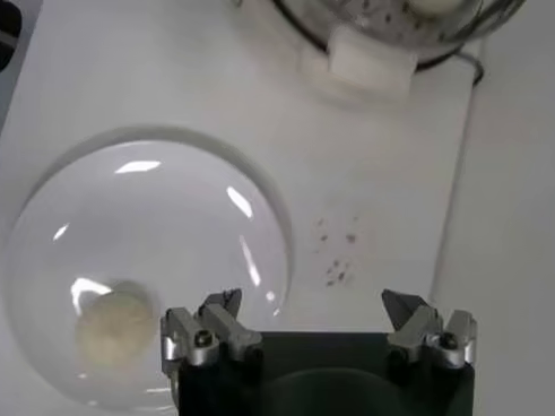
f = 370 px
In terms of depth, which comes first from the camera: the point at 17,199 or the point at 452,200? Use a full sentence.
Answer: Of the point at 452,200 and the point at 17,199, the one nearer the lens is the point at 17,199.
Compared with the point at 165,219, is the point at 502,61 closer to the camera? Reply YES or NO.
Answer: NO.
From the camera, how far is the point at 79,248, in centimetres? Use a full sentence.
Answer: The camera is separated from the point at 79,248 by 44 cm.
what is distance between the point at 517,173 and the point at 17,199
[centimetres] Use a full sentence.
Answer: The Euclidean distance from the point at 517,173 to the point at 17,199 measures 61 cm.
